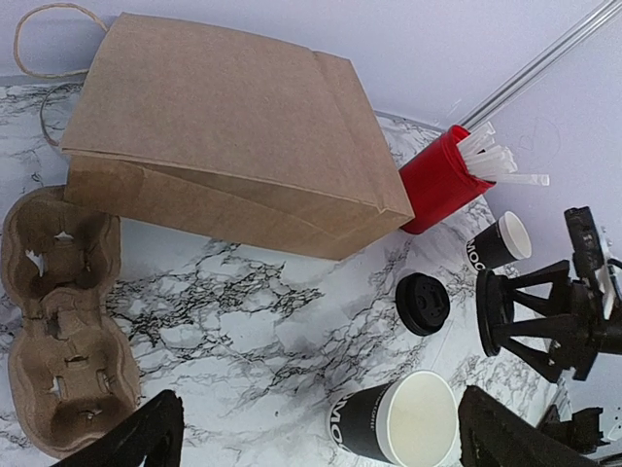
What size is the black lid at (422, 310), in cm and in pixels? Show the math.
Physical size ~ 8.2 cm
Opposite edges: (422, 274), (422, 335)
Apparent size = 335 - 274 = 61 px
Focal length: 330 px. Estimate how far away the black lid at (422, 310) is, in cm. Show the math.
Depth = focal length * physical size / apparent size = 330 * 8.2 / 61 = 44.4 cm
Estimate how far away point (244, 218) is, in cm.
28.3
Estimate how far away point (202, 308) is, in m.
0.29
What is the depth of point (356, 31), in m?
0.45
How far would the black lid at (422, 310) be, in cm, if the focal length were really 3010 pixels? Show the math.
Depth = focal length * physical size / apparent size = 3010 * 8.2 / 61 = 404.6 cm
